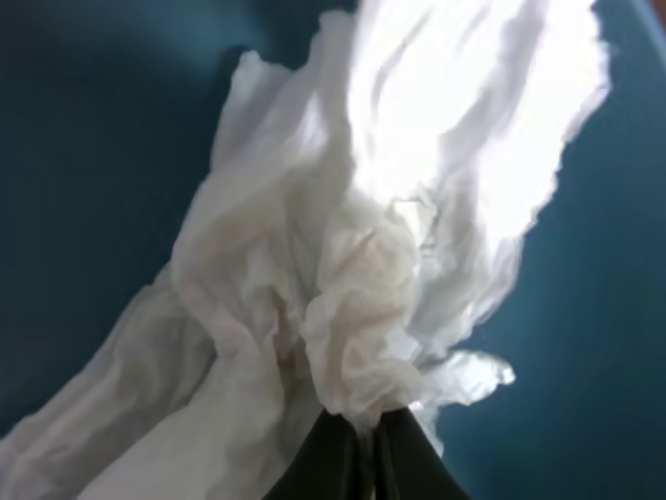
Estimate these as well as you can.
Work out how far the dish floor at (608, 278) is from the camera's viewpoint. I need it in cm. About 8.3 cm.
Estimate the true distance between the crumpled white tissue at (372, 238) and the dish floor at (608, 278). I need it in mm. It comes to 46 mm.
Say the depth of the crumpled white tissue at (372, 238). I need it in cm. Roughly 8.5 cm from the viewpoint.
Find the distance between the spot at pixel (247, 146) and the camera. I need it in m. Depth: 0.097 m.
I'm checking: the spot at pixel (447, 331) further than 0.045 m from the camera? yes
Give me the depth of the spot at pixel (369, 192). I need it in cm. It's 8.6 cm away.
